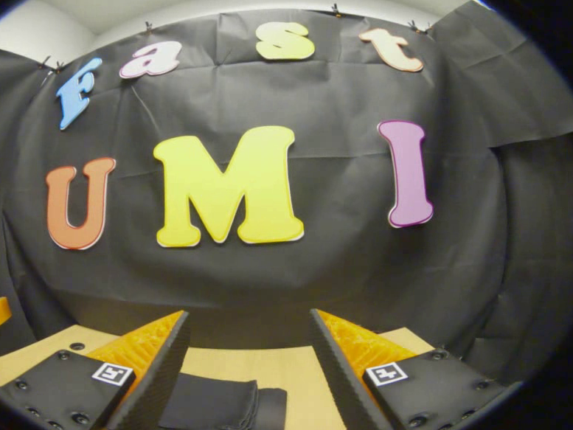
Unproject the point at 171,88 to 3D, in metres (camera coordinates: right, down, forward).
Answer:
(-0.428, -0.570, 0.731)

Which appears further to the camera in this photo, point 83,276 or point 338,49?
point 338,49

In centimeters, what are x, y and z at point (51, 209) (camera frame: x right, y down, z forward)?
(-93.5, -3.2, 60.8)

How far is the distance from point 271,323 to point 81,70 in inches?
68.58

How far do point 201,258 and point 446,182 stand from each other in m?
0.972

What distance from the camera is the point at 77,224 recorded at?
24.93 inches

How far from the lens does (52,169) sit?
2.075ft

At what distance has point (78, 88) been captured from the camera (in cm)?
69.3

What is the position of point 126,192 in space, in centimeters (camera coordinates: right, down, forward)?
(-54.8, -9.3, 68.5)

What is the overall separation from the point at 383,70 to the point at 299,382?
1378 mm

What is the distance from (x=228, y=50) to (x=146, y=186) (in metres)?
0.785

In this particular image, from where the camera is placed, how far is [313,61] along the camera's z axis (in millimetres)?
849

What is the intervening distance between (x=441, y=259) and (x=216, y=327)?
35.02 inches

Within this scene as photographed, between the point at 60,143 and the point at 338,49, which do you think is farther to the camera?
the point at 338,49

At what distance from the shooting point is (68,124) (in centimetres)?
66.8

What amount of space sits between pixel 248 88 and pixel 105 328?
120.5 cm

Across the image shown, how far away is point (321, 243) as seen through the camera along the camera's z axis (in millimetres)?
738

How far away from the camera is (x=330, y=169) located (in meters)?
0.773

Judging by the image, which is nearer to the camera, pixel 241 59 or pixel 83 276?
pixel 83 276

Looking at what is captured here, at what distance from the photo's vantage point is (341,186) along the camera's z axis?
2.520 ft

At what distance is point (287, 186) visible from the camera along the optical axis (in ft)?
2.491
